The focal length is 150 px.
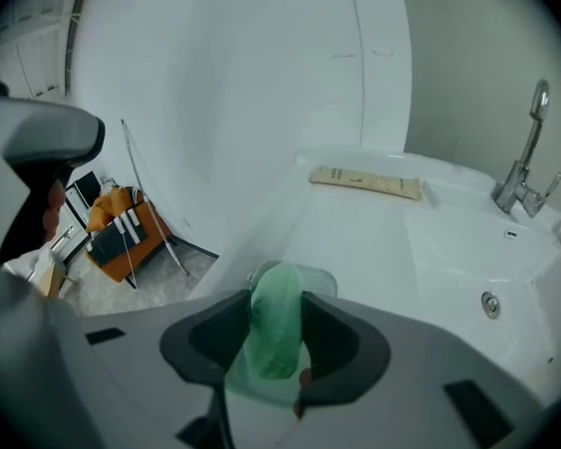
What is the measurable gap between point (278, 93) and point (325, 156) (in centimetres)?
17.4

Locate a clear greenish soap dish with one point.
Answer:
[321, 283]

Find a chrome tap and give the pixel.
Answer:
(523, 181)

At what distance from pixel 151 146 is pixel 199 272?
91.0 cm

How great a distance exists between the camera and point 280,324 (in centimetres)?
8.4

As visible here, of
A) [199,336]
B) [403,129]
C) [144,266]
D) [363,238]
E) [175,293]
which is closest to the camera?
[199,336]

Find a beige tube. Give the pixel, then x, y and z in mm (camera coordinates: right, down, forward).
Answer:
[365, 181], at (150, -76, 241)

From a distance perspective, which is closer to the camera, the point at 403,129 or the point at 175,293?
the point at 403,129

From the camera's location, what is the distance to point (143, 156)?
2.102 ft

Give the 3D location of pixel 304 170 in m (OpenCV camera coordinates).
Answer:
(0.051, -0.115, 0.306)

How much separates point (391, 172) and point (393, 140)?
7.1cm

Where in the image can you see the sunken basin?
[458,266]

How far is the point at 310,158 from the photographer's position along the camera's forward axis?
0.309m

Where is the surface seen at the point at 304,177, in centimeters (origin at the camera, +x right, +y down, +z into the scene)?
(4.8, -9.5, 29.3)

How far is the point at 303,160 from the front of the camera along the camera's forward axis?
1.037 ft

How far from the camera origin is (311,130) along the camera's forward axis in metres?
0.295

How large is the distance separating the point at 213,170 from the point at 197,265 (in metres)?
0.906

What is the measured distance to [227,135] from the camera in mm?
382

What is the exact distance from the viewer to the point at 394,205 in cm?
21.3

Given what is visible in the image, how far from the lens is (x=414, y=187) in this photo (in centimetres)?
21.0
